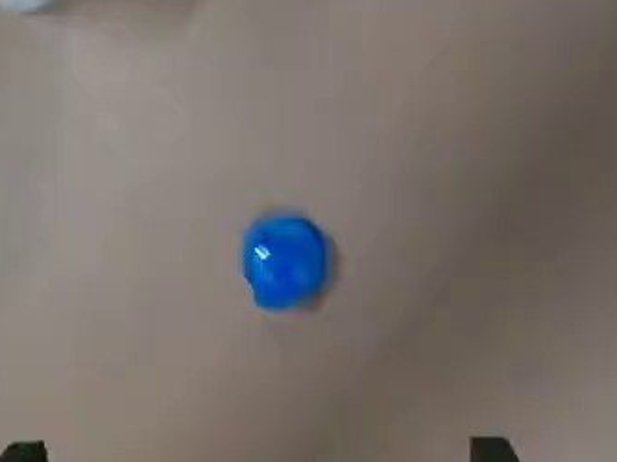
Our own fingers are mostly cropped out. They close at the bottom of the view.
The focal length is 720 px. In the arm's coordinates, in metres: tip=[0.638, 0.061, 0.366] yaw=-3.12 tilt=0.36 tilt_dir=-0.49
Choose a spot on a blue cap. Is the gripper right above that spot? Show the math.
Blue cap: pixel (287, 259)
Where the gripper would land: (455, 297)
Gap right in the picture ≈ -0.110 m
Gap up in the picture ≈ 0.027 m
Picture right, in the arm's axes = (cos(yaw), sin(yaw)) = (cos(-3.12), sin(-3.12)) = (-1.000, -0.022)
Picture up, in the arm's axes = (-sin(yaw), cos(yaw)) = (0.022, -1.000)
Move = gap right × picture right + gap up × picture up = -0.110 × (-1.000, -0.022) + 0.027 × (0.022, -1.000) = (0.111, -0.025) m
Target = tip + move = (0.638, 0.061) + (0.111, -0.025) = (0.749, 0.036) m
Distance to move = √(0.111² + (-0.025)²) = 0.114 m
Lined up (within 0.02 m)? 0.114 ≥ 0.02, so no
